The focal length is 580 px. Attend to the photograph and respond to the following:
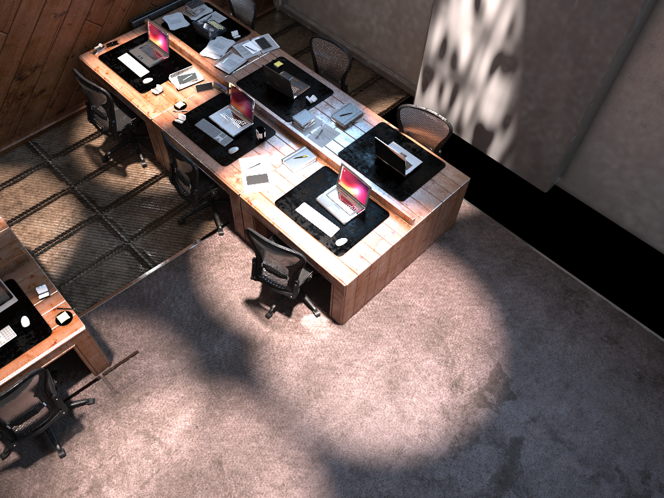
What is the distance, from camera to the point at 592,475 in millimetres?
4702

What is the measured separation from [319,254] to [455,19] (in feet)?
9.31

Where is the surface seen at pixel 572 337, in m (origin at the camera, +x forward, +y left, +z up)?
(5.41, -2.26, -0.83)

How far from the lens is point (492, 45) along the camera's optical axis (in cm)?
564

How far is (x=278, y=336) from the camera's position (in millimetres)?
5311

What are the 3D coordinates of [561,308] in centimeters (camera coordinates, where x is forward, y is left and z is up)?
(559, -223, -58)

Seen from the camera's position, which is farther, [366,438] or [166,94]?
[166,94]

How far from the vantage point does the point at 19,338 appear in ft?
14.5

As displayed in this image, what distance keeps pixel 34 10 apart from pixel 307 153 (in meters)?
3.15

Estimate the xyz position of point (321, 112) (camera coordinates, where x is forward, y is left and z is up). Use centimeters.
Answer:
(598, 10, 142)

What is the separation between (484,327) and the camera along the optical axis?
17.8 feet

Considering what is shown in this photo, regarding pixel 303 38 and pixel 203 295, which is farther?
pixel 303 38

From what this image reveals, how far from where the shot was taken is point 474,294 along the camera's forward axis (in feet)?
18.5

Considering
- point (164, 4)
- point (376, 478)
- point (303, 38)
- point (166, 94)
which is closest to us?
point (376, 478)

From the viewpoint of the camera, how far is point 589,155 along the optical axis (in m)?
5.98

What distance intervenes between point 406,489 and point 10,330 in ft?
10.9

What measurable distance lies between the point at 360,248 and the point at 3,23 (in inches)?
165

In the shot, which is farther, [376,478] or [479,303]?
[479,303]

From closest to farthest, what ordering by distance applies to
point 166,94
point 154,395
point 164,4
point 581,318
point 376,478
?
point 376,478
point 154,395
point 581,318
point 166,94
point 164,4

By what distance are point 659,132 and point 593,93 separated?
75 centimetres

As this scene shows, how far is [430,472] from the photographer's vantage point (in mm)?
4671

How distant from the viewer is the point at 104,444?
4708 mm

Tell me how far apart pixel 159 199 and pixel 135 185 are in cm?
35
